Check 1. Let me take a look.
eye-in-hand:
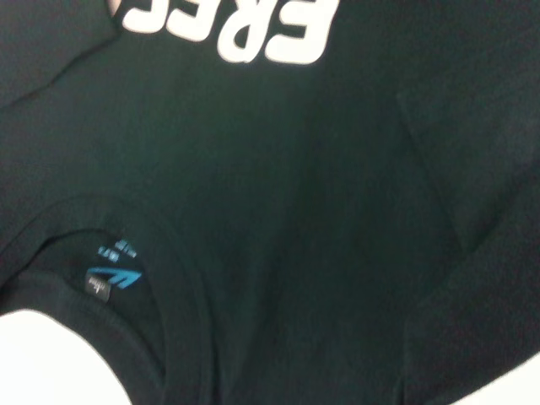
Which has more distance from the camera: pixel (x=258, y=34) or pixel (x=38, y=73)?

I'd go with pixel (x=38, y=73).

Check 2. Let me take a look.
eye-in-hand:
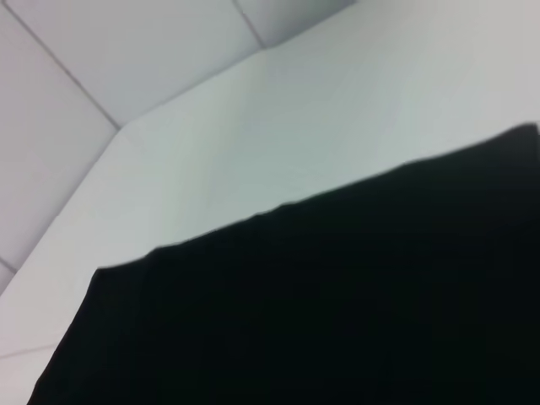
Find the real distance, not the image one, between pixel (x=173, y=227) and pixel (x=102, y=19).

Best guess: 52.7 centimetres.

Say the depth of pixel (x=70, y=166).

Pixel (x=70, y=166) sits about 102.5 centimetres away.

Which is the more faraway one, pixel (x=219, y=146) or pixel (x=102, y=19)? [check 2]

Pixel (x=102, y=19) is further.

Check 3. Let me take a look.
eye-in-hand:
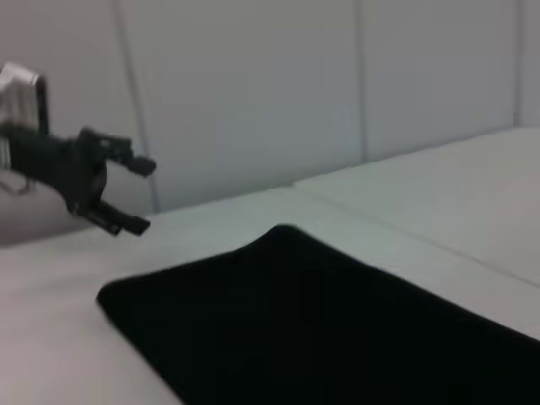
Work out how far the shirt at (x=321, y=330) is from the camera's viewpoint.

It's about 42.6 centimetres away.

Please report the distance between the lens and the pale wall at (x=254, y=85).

It's roughly 84.2 centimetres from the lens.

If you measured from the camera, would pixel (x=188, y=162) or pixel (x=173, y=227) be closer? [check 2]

pixel (x=173, y=227)

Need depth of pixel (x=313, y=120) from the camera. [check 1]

It's about 25.4 centimetres away.

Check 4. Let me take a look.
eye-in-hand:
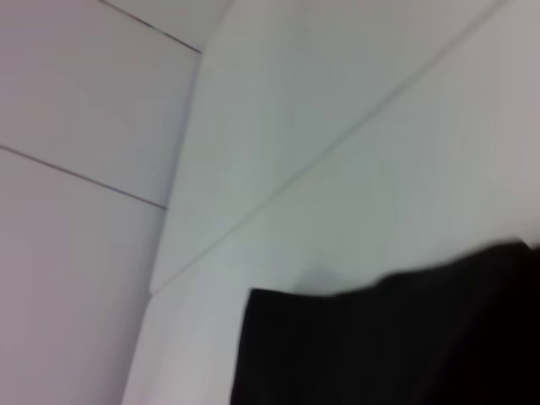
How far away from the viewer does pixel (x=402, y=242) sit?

Pixel (x=402, y=242) sits about 32.5 centimetres away.

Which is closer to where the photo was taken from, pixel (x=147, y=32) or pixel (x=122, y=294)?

I'd say pixel (x=122, y=294).

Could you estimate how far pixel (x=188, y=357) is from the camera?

Pixel (x=188, y=357) sits about 58.8 centimetres away.

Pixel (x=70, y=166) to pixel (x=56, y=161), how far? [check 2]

Close to 3.3 centimetres.

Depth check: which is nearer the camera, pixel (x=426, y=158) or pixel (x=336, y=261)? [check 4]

I'd say pixel (x=426, y=158).

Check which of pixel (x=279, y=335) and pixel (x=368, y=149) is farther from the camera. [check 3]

Pixel (x=368, y=149) is further away.

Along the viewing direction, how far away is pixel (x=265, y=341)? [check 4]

37.2 centimetres, roughly.

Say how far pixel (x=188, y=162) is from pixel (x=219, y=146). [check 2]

Around 6.1 centimetres, point to point.

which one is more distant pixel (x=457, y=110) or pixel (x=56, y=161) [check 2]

Pixel (x=56, y=161) is further away.

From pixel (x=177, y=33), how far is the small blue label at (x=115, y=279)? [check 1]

15.1 centimetres or so.

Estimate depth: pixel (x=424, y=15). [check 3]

94.9 centimetres from the camera.

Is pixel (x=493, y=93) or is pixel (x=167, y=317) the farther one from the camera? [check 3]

Pixel (x=493, y=93) is further away.

